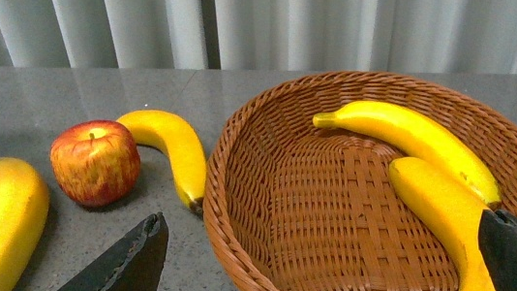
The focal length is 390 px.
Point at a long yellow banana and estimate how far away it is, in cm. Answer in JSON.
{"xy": [5, 236], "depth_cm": 26.8}
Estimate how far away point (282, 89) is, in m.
0.406
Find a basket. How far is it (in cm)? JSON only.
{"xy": [311, 231], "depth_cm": 30.1}
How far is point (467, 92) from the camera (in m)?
0.560
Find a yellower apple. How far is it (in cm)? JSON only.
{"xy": [93, 154], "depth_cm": 31.7}
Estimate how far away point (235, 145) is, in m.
0.316
